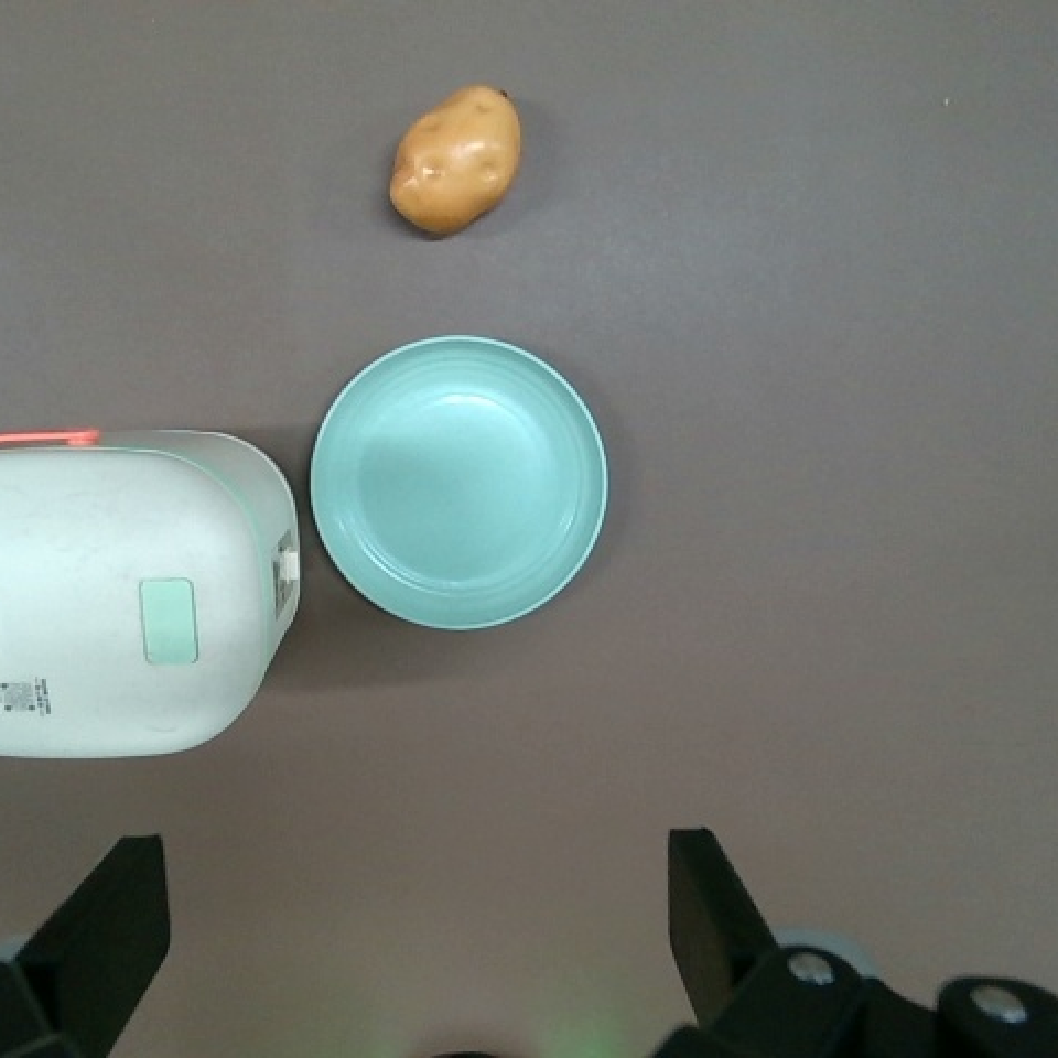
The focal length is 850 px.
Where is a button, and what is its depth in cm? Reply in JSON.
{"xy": [168, 600], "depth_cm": 41.4}
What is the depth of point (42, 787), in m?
0.632
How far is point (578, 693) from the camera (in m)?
0.623
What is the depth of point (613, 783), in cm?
63.8
